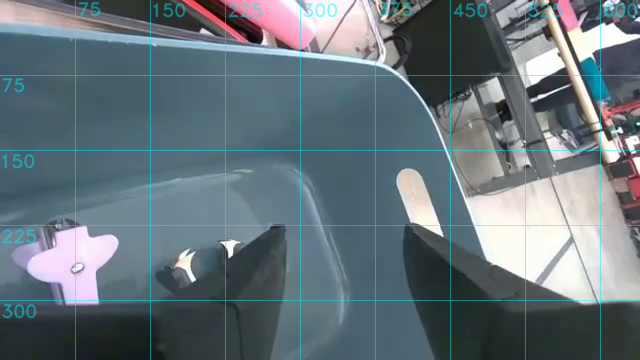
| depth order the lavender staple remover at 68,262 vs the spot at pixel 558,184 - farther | spot at pixel 558,184 |
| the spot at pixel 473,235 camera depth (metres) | 0.207 |
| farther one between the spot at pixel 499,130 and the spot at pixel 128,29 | spot at pixel 499,130 |
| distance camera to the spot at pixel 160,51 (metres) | 0.104 |
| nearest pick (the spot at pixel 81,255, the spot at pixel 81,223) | spot at pixel 81,255 |
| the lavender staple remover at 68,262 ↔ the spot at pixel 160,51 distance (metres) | 0.102 |
